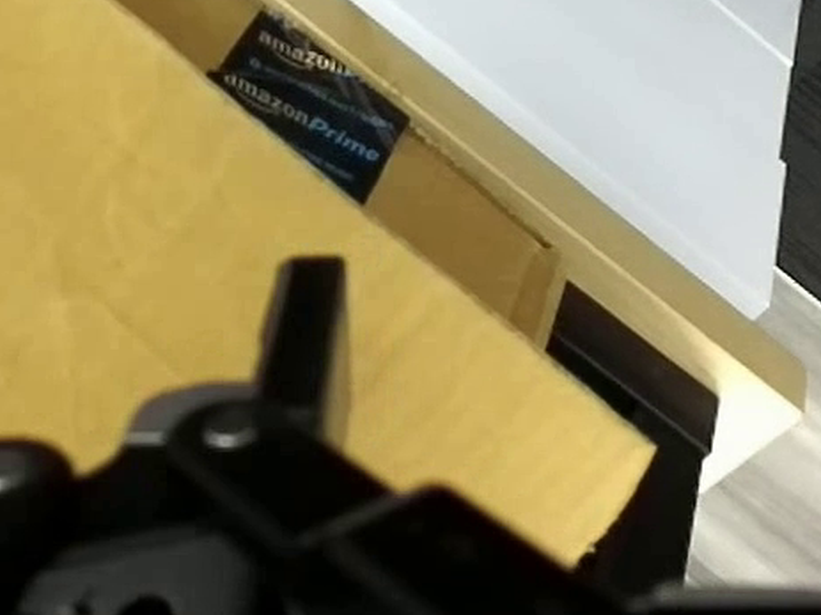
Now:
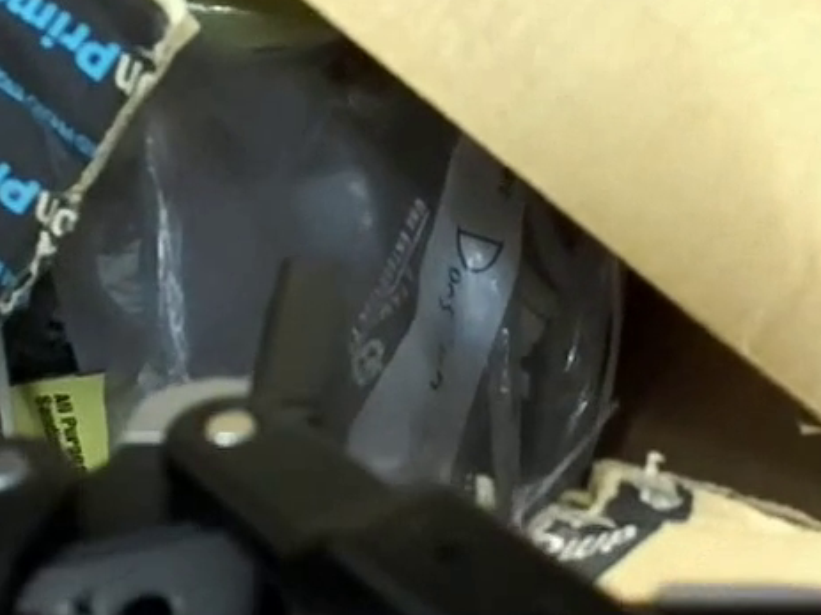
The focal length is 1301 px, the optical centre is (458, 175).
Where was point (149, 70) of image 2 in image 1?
moved
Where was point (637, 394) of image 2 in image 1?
hidden
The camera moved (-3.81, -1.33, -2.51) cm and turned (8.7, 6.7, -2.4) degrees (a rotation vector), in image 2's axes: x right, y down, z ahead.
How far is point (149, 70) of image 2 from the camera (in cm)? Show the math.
Same point in image 1: it moved, so can't triangulate
Depth ≈ 20.6 cm
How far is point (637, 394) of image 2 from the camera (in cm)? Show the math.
Same point in image 1: hidden, so can't triangulate
Depth ≈ 39.6 cm
